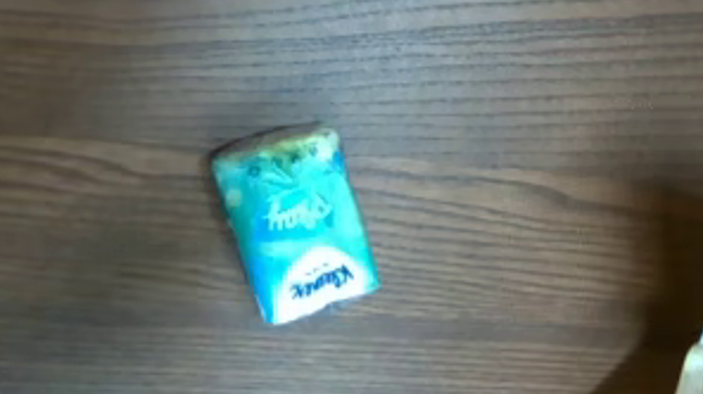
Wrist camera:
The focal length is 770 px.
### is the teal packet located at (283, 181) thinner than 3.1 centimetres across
Nope.

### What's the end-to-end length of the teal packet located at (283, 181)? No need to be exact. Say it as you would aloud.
Eight centimetres.

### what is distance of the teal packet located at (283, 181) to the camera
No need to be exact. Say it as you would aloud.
Thirty-one centimetres.

